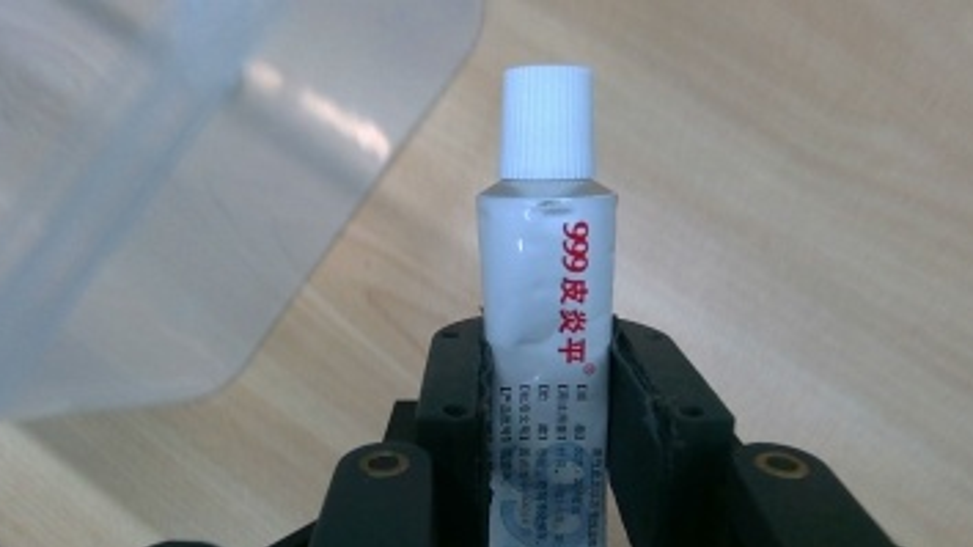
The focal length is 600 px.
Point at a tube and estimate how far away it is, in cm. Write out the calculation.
Location: (545, 342)
Endpoints: (490, 362), (608, 364)
Span in the image = √((608 − 490)² + (364 − 362)²) = 118 px
Physical span ≈ 1.8 cm
Distance from the camera = focal length × physical span ÷ span in the image = 600 × 1.8 ÷ 118 = 9.2 cm
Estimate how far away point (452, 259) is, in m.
0.188
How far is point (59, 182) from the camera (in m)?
0.197
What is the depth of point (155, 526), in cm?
18.7
